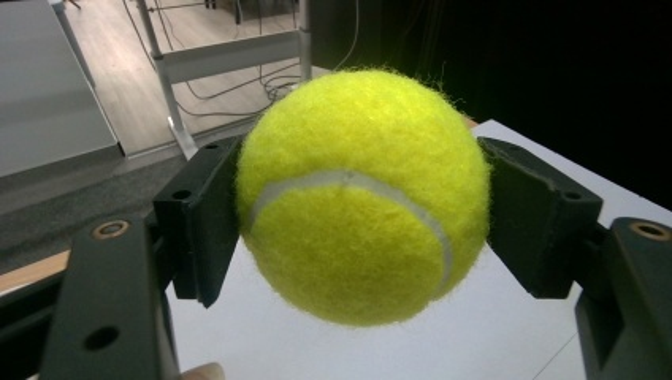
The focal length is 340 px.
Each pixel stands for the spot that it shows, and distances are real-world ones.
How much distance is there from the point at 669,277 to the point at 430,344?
28.8cm

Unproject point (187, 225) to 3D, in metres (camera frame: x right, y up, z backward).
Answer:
(-0.032, -0.008, -0.076)

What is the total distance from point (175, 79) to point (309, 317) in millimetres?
1577

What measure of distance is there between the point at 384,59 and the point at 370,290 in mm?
1854

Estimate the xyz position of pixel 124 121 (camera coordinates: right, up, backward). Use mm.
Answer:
(-1149, 374, -1867)

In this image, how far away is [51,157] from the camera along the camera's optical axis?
56.01 inches

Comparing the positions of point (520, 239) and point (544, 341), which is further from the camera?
point (544, 341)

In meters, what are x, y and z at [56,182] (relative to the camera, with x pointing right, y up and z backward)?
(-1.190, 0.028, -1.456)

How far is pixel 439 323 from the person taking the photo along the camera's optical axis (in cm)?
33.0

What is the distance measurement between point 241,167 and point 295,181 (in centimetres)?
2.2

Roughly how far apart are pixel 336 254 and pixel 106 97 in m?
2.491

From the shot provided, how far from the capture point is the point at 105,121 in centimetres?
148.0

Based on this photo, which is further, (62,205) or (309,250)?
(62,205)

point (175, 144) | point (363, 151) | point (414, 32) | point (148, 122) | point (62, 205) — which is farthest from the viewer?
point (148, 122)

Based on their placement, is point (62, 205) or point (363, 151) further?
point (62, 205)

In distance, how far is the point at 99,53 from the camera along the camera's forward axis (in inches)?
102.75

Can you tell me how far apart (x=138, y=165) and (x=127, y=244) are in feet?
5.699

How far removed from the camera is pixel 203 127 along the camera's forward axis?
1.851 m

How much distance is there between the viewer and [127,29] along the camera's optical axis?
308.1 centimetres

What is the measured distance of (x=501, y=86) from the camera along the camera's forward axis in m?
1.354

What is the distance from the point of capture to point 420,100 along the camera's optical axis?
0.085m

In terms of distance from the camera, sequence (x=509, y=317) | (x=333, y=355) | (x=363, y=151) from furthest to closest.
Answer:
(x=509, y=317), (x=333, y=355), (x=363, y=151)

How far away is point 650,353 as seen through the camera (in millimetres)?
51
